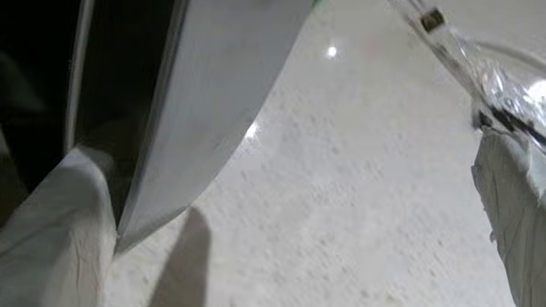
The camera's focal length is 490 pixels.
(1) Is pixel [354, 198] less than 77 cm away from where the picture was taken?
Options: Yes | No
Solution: Yes
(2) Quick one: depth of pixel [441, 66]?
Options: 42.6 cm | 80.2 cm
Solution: 42.6 cm
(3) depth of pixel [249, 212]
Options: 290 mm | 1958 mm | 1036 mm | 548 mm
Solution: 290 mm
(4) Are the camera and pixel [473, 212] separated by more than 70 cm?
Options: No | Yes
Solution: No
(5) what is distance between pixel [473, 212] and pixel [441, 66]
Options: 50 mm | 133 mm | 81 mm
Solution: 133 mm
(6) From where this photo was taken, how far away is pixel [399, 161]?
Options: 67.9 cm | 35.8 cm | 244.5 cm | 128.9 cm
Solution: 35.8 cm
